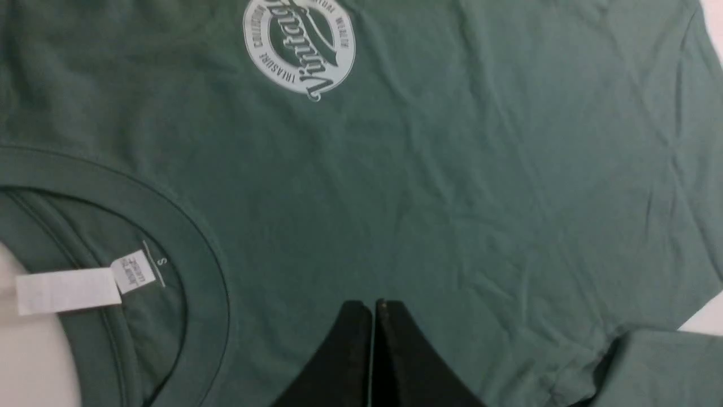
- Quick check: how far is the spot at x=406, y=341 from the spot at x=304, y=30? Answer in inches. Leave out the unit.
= 12.2
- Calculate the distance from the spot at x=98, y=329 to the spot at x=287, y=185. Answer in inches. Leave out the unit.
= 5.4
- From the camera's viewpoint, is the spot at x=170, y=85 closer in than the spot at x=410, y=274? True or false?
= True.
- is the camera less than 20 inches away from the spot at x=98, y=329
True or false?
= True.
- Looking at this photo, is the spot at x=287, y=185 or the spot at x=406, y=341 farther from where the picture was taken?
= spot at x=287, y=185
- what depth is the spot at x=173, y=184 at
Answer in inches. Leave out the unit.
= 12.2
